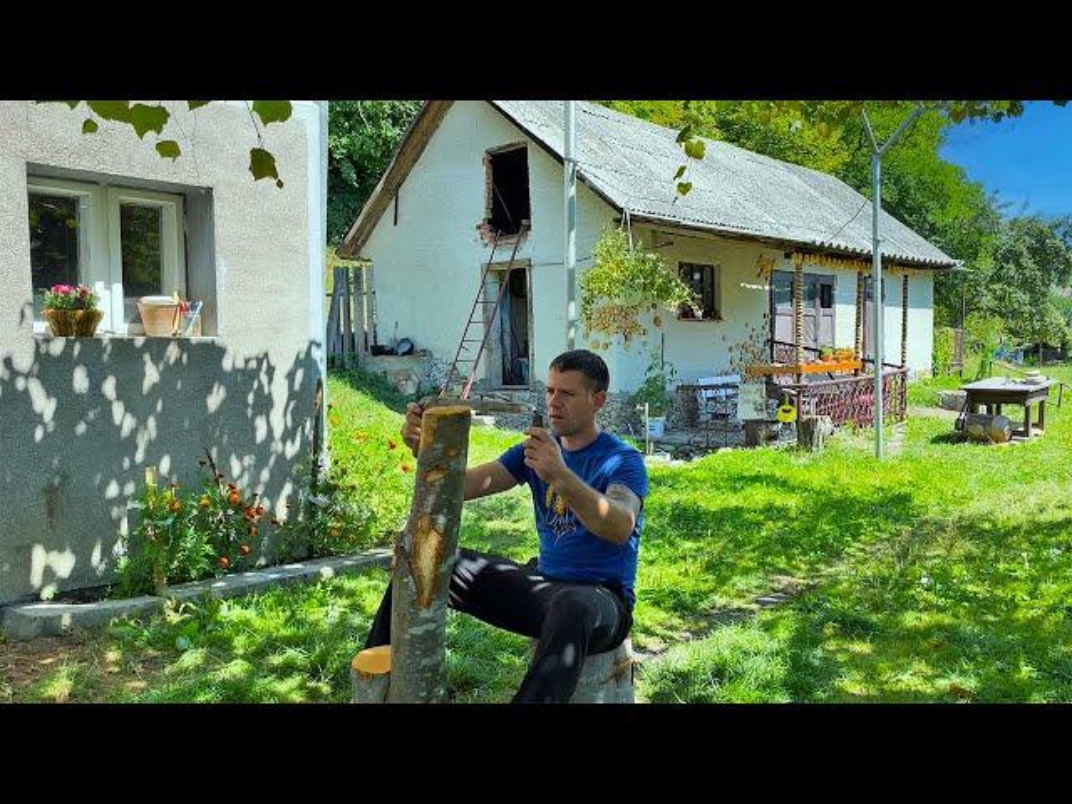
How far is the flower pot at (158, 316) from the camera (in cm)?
531.2
